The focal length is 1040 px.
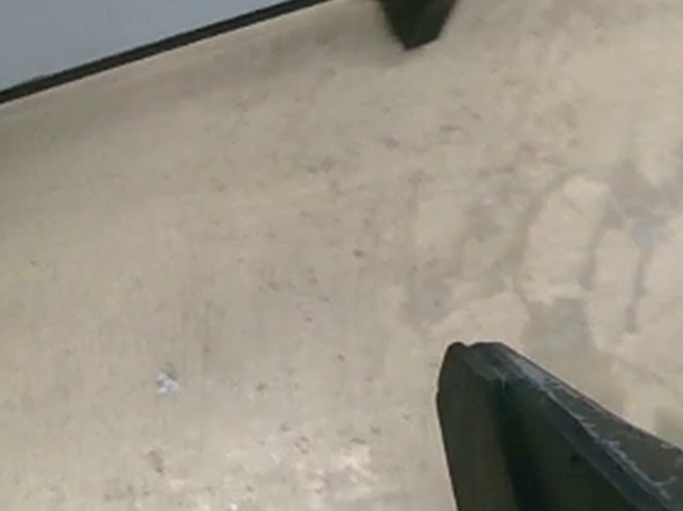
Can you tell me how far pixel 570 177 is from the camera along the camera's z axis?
0.326 m

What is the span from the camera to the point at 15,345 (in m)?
0.258

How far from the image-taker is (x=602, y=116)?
13.03 inches

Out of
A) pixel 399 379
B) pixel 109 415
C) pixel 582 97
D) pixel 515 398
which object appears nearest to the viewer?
pixel 515 398

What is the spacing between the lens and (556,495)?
0.344 ft

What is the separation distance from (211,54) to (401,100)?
59mm

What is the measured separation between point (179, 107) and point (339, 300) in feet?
0.230

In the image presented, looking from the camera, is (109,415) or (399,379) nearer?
(109,415)

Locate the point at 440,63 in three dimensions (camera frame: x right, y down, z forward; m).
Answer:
(0.028, -0.057, 0.308)

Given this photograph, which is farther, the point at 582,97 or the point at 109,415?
the point at 582,97

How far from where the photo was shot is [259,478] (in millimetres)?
286

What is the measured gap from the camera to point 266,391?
28.6 centimetres

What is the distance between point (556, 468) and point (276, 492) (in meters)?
0.192

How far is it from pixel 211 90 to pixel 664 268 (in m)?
0.158

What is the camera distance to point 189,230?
277 mm

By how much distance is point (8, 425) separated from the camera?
0.846ft

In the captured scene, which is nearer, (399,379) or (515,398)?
(515,398)

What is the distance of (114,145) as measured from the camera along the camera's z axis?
0.879 feet

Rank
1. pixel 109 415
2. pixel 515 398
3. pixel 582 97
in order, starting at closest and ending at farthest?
1. pixel 515 398
2. pixel 109 415
3. pixel 582 97

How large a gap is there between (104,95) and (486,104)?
0.115 metres

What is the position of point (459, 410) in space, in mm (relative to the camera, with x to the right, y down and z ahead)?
(15, 21, 144)

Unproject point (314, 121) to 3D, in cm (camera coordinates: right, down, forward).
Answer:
(-0.8, -3.8, 29.1)

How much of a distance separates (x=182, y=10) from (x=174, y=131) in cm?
4.5
